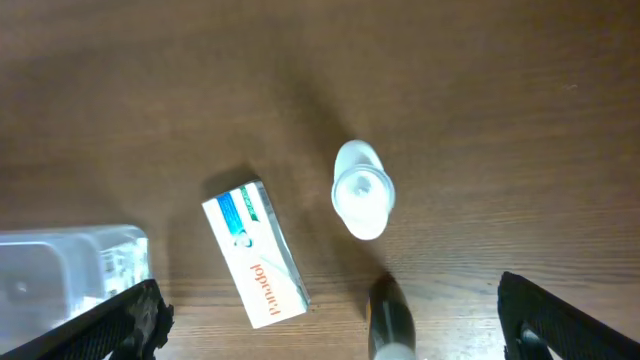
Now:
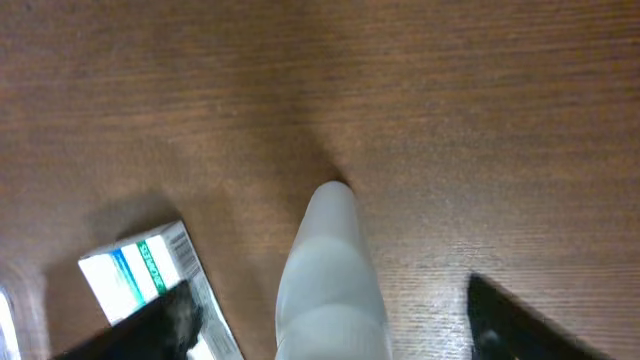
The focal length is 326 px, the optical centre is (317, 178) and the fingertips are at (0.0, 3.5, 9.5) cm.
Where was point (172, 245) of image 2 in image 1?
[259, 190]
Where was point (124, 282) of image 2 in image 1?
[230, 214]
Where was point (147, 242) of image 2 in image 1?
[246, 187]
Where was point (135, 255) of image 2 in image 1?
[238, 196]
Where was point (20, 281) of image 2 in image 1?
[154, 230]
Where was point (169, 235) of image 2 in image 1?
[257, 184]
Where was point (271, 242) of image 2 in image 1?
[317, 192]
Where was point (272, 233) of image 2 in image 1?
[318, 186]
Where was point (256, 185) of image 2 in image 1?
[307, 157]
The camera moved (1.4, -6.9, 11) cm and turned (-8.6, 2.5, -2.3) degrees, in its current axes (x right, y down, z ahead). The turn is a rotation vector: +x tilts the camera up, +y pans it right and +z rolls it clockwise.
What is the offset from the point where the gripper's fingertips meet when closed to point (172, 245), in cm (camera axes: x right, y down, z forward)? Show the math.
Match in image 1: (259, 190)
Lens distortion: small
Without the rotation = (259, 190) rotated by (8.6, -2.5, 2.3) degrees = (244, 138)
Disparity in y = 138 - 245 = -107 px
Pixels from centre = 138 - 178 = -40 px
Depth = (focal length * move down - pixels from centre * move ahead) / disparity = (326 * (-6.9) - (-40) * 11) / (-107) = (-2249.4 - (-440)) / (-107) = -1809.4 / (-107) = 16.9 cm
Right of the camera = (x - centre x) * depth / focal length = (172 - 317) * 16.9 / 326 = -7.5 cm
Down from the camera = (y - centre y) * depth / focal length = (245 - 178) * 16.9 / 326 = 3.5 cm
Offset = (right, down, depth) - fingertips = (-7.5, 3.5, 16.9) - (0.0, 3.5, 9.5) = (-7.5, 0.0, 7.4) cm
Is that point where the fingertips would close? no
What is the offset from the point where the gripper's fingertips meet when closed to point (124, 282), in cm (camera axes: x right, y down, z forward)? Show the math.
Match in image 1: (230, 214)
Lens distortion: small
Without the rotation = (230, 214) rotated by (8.6, -2.5, 2.3) degrees = (215, 161)
Disparity in y = 161 - 282 = -121 px
Pixels from centre = 161 - 178 = -17 px
Depth = (focal length * move down - pixels from centre * move ahead) / disparity = (326 * (-6.9) - (-17) * 11) / (-121) = (-2249.4 - (-187)) / (-121) = -2062.4 / (-121) = 17.0 cm
Right of the camera ~ -10.2 cm
Down from the camera ~ 5.5 cm
Offset = (right, down, depth) - fingertips = (-10.2, 5.5, 17.0) - (0.0, 3.5, 9.5) = (-10.2, 2.0, 7.5) cm
Is that point where the fingertips would close? no
